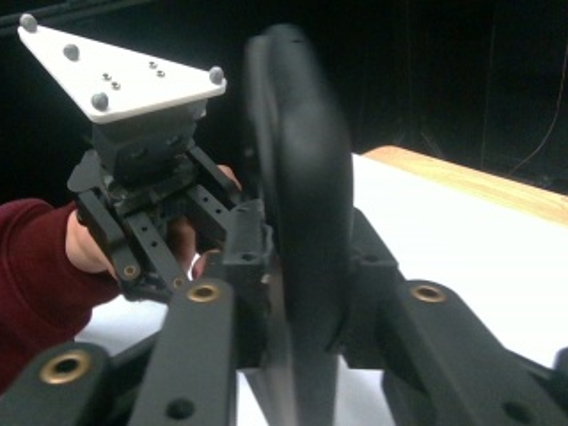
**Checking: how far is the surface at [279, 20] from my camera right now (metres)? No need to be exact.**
Roughly 1.23 metres

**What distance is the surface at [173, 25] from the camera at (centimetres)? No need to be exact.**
Roughly 104 centimetres

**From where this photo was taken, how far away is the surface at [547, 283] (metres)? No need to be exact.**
Roughly 0.36 metres

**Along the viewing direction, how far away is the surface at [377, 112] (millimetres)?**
Roughly 1627 millimetres

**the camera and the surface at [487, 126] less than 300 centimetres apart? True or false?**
True

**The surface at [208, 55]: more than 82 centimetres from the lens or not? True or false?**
True

